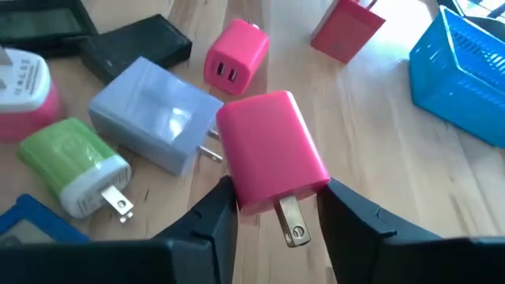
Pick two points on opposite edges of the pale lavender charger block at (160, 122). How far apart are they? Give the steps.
Physical span ≈ 4.9 cm
Opposite edges: (142, 155), (184, 81)
Apparent span = √((184 - 142)² + (155 - 81)²) = 85 px
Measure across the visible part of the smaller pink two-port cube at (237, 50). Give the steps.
Physical span ≈ 5.3 cm
Opposite edges: (217, 88), (253, 24)
Apparent span = √((253 - 217)² + (88 - 24)²) = 73 px
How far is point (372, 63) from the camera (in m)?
0.283
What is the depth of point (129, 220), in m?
0.130
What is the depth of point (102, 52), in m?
0.155
